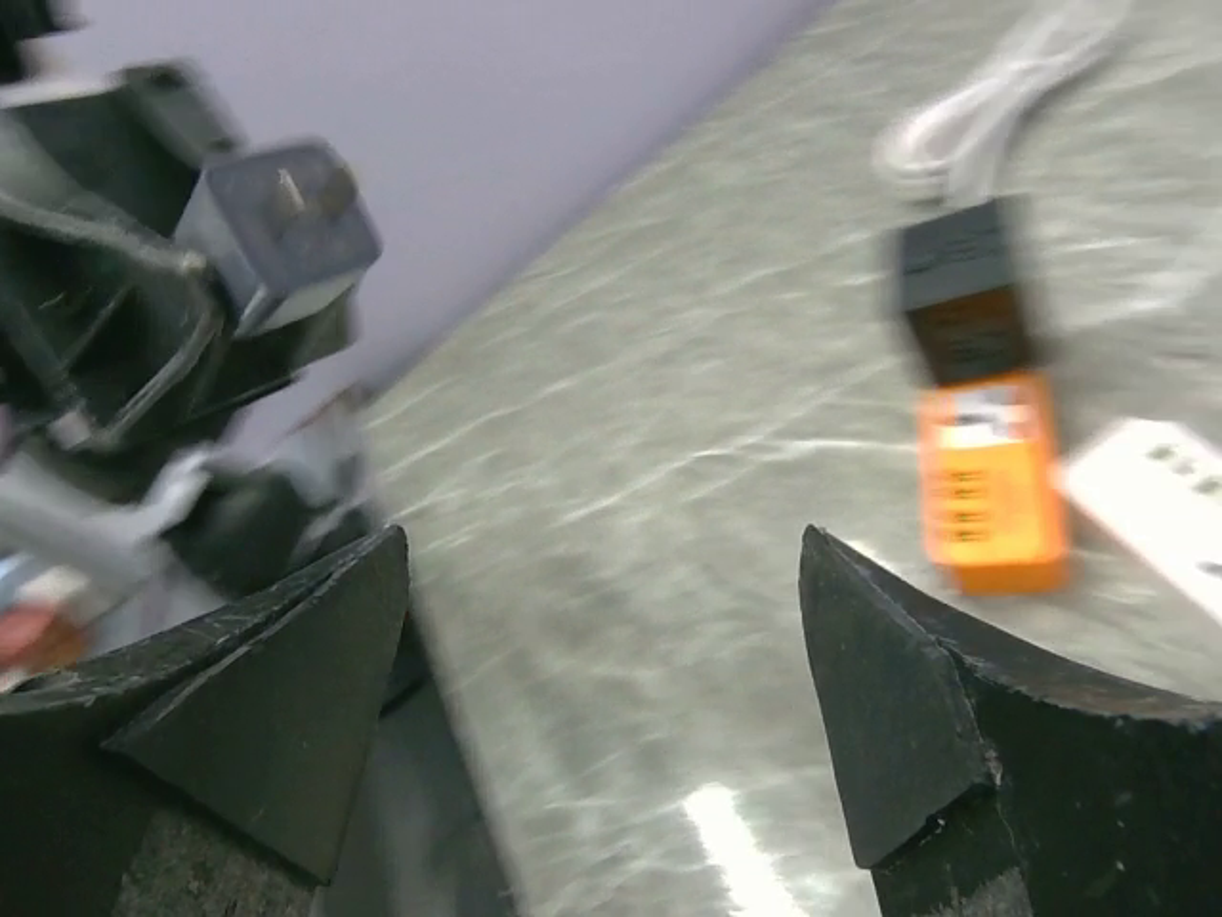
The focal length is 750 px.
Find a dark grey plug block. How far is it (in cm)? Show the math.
Position in the image: (277, 220)
Endpoints: (210, 261), (360, 198)
Apparent size = √((360 - 210)² + (261 - 198)²) = 163 px
True size ≈ 3.3 cm
Depth = focal length × true size / apparent size = 750 × 3.3 / 163 = 15.2 cm
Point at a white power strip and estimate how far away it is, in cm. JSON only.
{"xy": [1148, 478], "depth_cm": 30.3}
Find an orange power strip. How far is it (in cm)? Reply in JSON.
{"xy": [995, 514], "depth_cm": 32.7}
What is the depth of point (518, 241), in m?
0.77
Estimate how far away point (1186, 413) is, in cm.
34.0
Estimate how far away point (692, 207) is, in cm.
64.6
